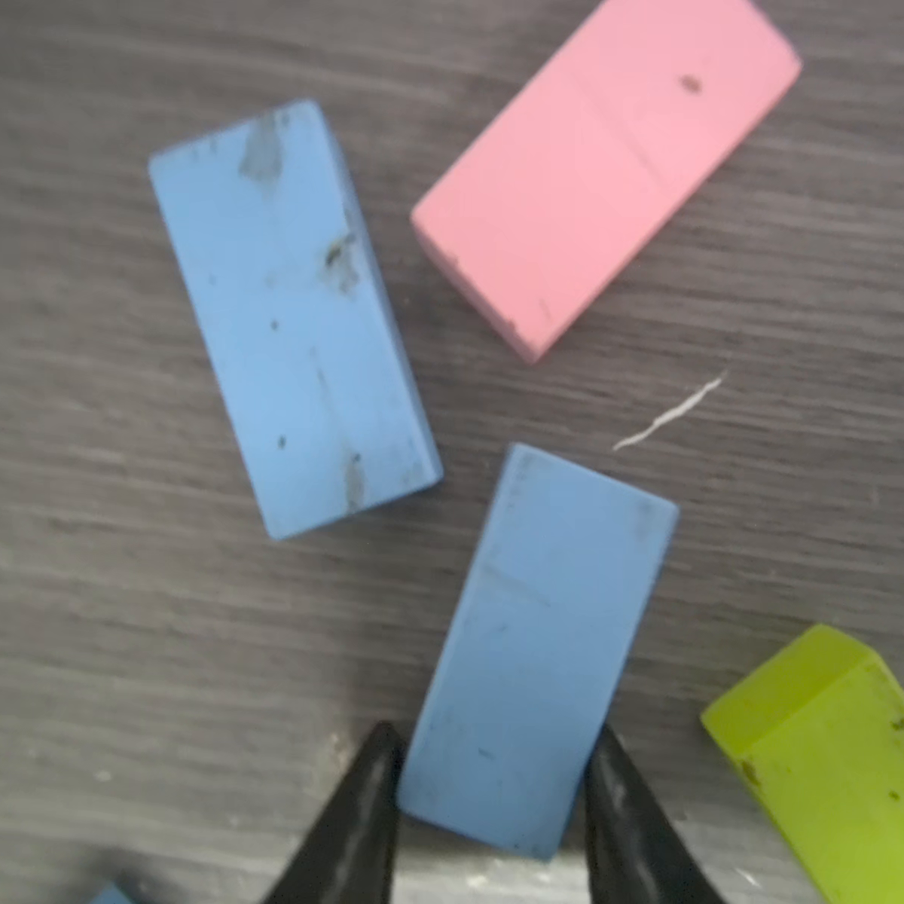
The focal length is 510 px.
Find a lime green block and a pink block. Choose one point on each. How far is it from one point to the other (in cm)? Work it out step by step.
Lime green block: at (860, 767), depth ≈ 8.1 cm
Pink block: at (603, 172), depth ≈ 7.7 cm
Offset across the image ≈ 9.6 cm
Depth offset = 8.1 - 7.7 = 0.4 cm
Total distance = sqrt(offset across the image^2 + depth offset^2) = sqrt(9.6^2 + 0.4^2) = 9.6 cm
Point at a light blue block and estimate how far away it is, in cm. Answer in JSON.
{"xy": [539, 650], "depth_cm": 8.1}
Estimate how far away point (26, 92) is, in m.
0.096
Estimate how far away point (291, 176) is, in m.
0.078
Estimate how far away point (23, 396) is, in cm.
9.8
